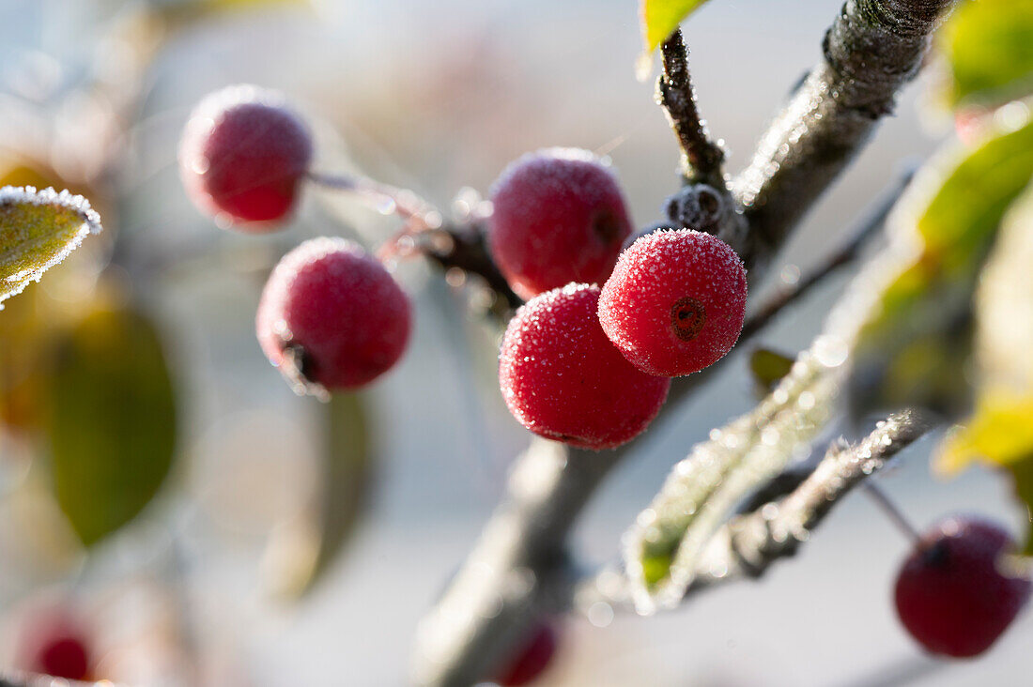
dist the thin twig at x=778, y=515 to the frost-edged leaf at x=727, y=478 = 0.6 centimeters
the blurred green leaf at x=110, y=420 depth from viewpoint = 17.9 centimeters
viewer distance to the point at x=72, y=475 = 17.4 centimeters
lens-to-fruit stem at x=382, y=197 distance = 12.2 centimeters
